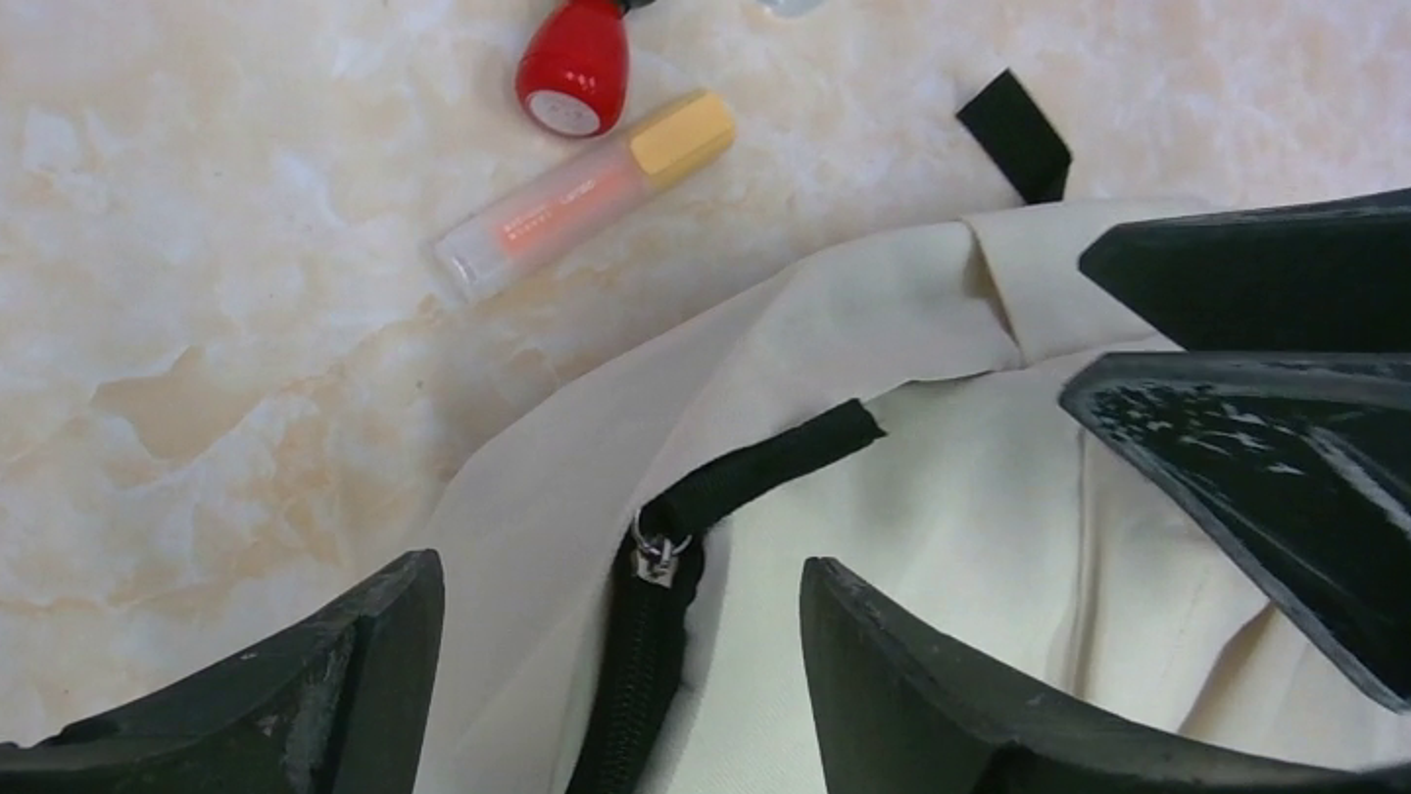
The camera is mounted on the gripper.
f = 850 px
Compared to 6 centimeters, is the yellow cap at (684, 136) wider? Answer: no
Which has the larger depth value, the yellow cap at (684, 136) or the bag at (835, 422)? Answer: The yellow cap is more distant.
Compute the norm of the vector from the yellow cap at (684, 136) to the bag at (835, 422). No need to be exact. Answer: Around 6 inches, point to point.
